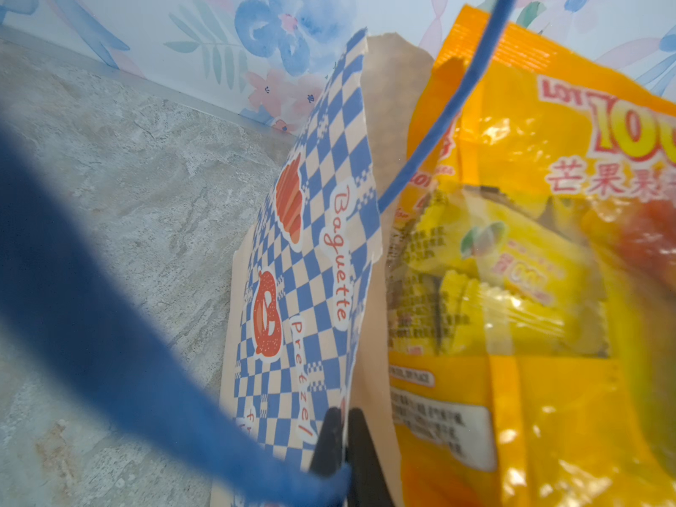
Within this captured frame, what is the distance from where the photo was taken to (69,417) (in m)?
0.240

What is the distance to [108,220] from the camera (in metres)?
0.312

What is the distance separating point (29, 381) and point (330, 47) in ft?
1.530

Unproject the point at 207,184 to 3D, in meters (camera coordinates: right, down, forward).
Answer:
(-0.171, -0.084, 0.381)

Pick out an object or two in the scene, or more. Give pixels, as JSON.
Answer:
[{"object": "paper bag", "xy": [300, 263]}]

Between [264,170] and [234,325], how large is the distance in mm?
227

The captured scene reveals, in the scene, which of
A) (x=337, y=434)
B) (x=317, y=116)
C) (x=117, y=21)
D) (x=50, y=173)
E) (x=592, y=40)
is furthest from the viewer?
(x=592, y=40)

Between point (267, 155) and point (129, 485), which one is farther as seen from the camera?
point (267, 155)

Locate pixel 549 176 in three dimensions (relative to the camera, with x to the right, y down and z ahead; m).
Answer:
(0.073, -0.025, 0.095)

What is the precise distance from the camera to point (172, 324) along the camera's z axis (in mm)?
299

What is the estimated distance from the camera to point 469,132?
9.6 cm

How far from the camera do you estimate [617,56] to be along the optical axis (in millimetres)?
431

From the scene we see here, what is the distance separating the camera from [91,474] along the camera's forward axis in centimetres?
23.2

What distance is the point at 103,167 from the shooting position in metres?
0.332

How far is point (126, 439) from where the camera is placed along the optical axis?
0.249m

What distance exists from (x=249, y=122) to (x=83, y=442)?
0.422 m

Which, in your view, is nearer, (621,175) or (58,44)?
(621,175)

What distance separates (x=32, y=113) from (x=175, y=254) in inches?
8.12
